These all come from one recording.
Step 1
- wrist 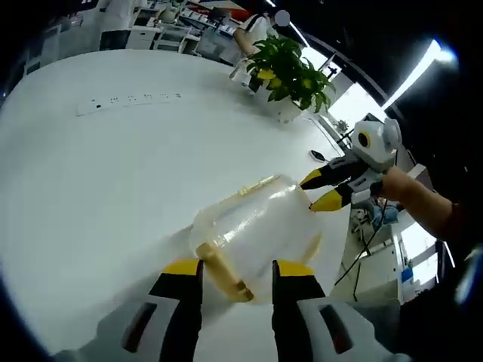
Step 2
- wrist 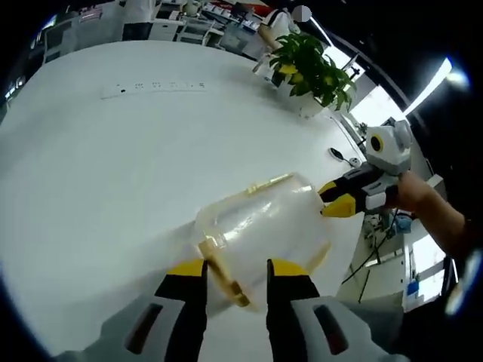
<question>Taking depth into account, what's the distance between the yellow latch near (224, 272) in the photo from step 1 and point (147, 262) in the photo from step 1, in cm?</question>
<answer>9.1 cm</answer>
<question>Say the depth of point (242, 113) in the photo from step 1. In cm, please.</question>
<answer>46.7 cm</answer>
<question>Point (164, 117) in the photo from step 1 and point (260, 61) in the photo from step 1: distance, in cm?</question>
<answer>44.0 cm</answer>
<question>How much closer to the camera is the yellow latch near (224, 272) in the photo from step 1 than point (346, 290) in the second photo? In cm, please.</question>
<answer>129.6 cm</answer>
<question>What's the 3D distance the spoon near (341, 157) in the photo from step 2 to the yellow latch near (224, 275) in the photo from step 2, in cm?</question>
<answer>72.7 cm</answer>
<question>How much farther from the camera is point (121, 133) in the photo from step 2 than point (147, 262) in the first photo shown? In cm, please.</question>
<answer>4.9 cm</answer>
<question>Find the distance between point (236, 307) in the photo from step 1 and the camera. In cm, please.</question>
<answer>15.7 cm</answer>
